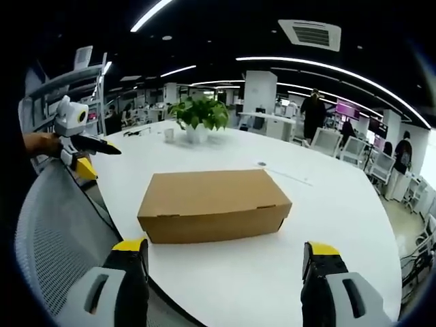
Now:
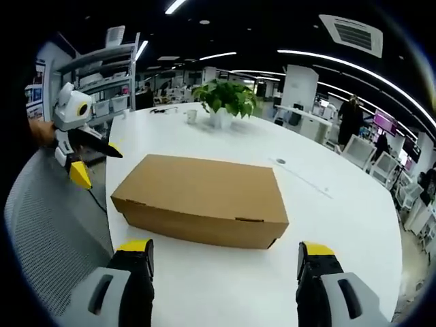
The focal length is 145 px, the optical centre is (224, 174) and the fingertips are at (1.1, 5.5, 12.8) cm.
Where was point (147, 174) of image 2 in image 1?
[161, 190]
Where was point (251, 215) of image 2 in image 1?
[263, 203]
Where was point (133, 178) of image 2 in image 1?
[151, 196]
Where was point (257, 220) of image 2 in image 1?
[270, 205]
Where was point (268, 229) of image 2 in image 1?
[276, 212]
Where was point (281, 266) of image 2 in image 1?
[291, 241]
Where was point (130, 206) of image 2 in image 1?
[158, 222]
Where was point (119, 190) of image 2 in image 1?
[143, 209]
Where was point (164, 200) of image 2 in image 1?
[190, 208]
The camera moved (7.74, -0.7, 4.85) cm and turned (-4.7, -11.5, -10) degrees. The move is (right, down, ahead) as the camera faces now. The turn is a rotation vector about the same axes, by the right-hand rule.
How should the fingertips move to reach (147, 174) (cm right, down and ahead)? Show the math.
Match in image 1: (161, 190)
Lens distortion: too large to triangulate
Depth by eye: about 25.1 cm
Right of the camera: about -14.9 cm
Down from the camera: about -0.1 cm
From the fingertips = (right, down, depth) - fingertips = (-14.9, -0.1, 25.1) - (1.1, 5.5, 12.8) = (-16.0, -5.6, 12.3) cm
Between the fingers? no
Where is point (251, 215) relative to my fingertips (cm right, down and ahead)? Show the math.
Match in image 1: (263, 203)
Lens distortion: small
With the camera's turn undone = (263, 203) rotated by (4.7, 11.5, 10) degrees = (290, 202)
Disparity in x = 290 - 251 = 39 px
Pixels from centre = 290 - 224 = 66 px
Depth = (focal length * move right - pixels from centre * move ahead) / disparity = (145 * 7.74 - 66 * 4.85) / 39 = (1122.3 - 320.1) / 39 = 802.2 / 39 = 20.6 cm
Right of the camera: about 4.0 cm
Down from the camera: about 6.0 cm
From the fingertips = (right, down, depth) - fingertips = (4.0, 6.0, 20.6) - (1.1, 5.5, 12.8) = (2.9, 0.5, 7.8) cm
Between the fingers? no
